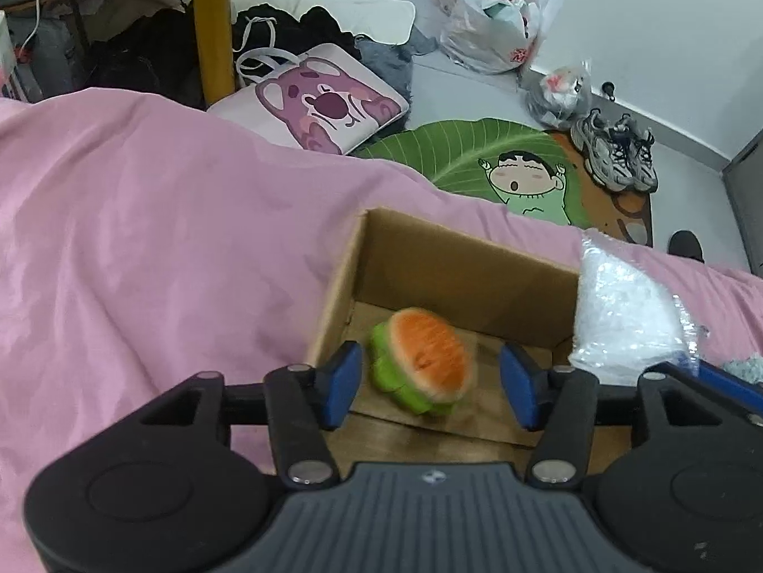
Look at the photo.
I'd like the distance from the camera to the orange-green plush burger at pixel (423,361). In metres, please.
0.207 metres, roughly.

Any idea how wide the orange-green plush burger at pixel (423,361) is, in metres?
0.061 metres, roughly.

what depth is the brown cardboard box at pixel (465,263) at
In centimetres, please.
21.3 centimetres, roughly.

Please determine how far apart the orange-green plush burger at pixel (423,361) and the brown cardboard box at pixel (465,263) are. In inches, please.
roughly 2.2 inches

